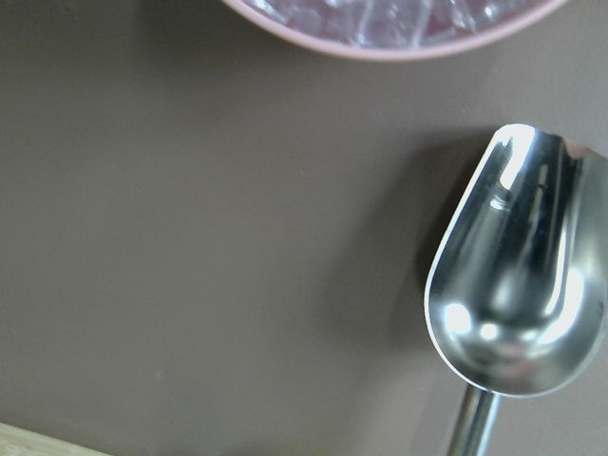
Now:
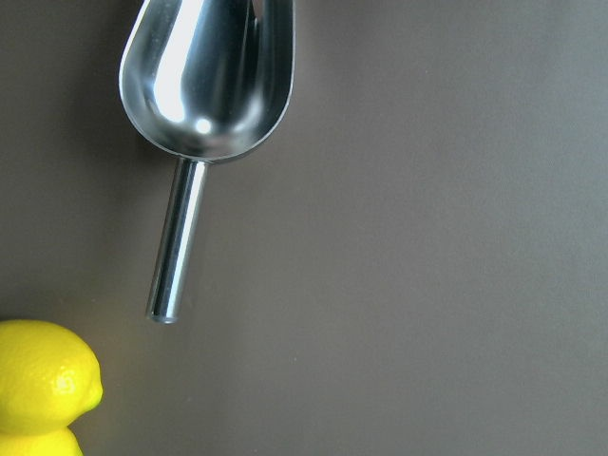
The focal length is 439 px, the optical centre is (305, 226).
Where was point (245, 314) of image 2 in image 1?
out of view
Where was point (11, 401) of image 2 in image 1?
out of view
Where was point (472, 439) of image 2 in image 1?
out of view
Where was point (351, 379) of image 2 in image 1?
out of view
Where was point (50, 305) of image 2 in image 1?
out of view
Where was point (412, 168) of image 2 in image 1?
out of view
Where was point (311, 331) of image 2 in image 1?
out of view
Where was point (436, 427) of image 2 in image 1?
out of view
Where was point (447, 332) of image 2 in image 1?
out of view
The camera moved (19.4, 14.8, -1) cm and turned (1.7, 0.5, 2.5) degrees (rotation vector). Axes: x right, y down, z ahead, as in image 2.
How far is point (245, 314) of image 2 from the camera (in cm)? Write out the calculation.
Same point in image 1: out of view, so can't triangulate
Depth ≈ 31.0 cm
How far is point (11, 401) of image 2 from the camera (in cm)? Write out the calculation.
Same point in image 1: out of view, so can't triangulate
Depth ≈ 25.2 cm
